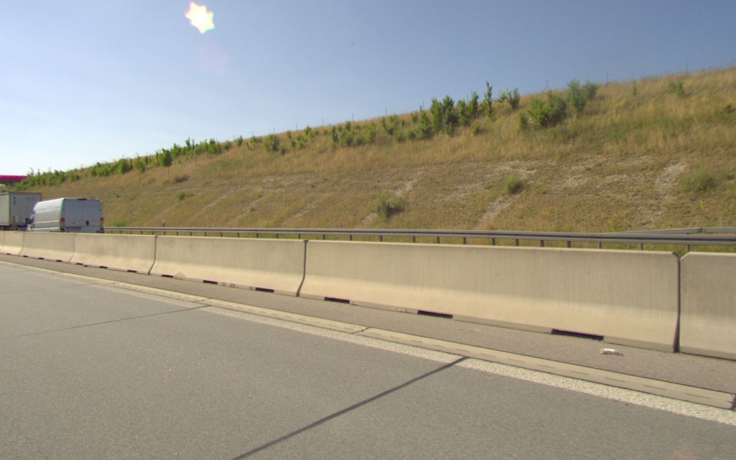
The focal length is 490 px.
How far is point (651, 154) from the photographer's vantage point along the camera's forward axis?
26.8 meters

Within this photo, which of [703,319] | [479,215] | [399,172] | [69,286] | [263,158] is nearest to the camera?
[703,319]

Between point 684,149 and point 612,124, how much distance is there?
6039 millimetres

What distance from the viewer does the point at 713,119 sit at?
89.4ft

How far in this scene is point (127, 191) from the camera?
77.0 m

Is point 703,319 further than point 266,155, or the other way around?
point 266,155

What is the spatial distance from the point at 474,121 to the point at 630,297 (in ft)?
127

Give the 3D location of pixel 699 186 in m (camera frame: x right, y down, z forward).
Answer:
(14.99, -1.90, 22.13)

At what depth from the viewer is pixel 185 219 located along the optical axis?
50.5 metres

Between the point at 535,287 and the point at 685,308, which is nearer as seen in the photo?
the point at 685,308

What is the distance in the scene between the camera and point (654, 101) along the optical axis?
31.7 m

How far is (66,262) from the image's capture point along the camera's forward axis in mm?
17204

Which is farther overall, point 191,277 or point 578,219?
point 578,219

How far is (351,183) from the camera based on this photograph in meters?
41.3

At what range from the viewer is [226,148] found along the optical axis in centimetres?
7269

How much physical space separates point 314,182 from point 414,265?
127 ft

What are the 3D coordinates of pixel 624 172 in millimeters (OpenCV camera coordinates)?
(13774, -3002, 26280)

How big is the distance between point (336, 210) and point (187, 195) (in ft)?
92.5

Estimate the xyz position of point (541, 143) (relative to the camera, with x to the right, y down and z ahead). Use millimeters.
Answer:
(11647, -5674, 32873)

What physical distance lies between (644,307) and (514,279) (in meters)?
1.53

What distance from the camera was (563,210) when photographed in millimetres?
25259

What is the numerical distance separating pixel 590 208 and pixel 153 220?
46.6 metres

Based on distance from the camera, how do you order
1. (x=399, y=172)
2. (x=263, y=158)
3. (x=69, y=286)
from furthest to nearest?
(x=263, y=158) > (x=399, y=172) > (x=69, y=286)
